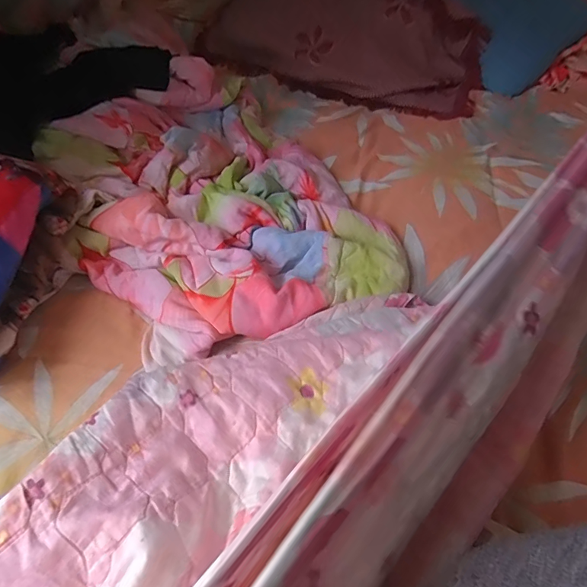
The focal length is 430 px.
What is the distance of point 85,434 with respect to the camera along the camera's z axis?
0.44 meters

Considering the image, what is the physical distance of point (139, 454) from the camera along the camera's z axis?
441 mm

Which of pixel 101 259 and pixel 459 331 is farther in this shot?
pixel 101 259

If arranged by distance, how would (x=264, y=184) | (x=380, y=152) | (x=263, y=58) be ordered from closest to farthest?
(x=264, y=184) → (x=380, y=152) → (x=263, y=58)

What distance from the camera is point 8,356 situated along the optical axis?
0.60 m

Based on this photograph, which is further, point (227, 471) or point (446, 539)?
point (227, 471)

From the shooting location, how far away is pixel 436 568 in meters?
0.35

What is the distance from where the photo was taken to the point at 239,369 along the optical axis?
1.697 ft

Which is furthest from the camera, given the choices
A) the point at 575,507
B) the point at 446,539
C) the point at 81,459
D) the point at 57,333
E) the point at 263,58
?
the point at 263,58

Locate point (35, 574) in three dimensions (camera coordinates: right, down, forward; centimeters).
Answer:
(-21.3, 23.2, 35.8)

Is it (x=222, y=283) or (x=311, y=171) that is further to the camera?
(x=311, y=171)

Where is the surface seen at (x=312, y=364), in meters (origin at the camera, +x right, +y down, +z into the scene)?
(0.024, 0.087, 0.530)

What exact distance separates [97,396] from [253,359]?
0.22 metres

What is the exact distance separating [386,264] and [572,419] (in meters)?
0.33

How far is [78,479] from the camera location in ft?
1.34

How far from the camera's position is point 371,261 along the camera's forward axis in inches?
27.17

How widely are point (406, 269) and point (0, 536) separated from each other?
0.59 metres

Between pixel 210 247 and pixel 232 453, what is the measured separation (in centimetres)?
32.8

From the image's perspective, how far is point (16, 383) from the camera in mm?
576

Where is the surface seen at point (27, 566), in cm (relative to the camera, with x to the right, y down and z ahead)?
(-22.1, 22.6, 35.9)

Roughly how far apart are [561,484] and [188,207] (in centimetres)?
64.1

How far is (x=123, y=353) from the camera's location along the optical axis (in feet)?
1.97

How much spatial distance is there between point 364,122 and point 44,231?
685mm
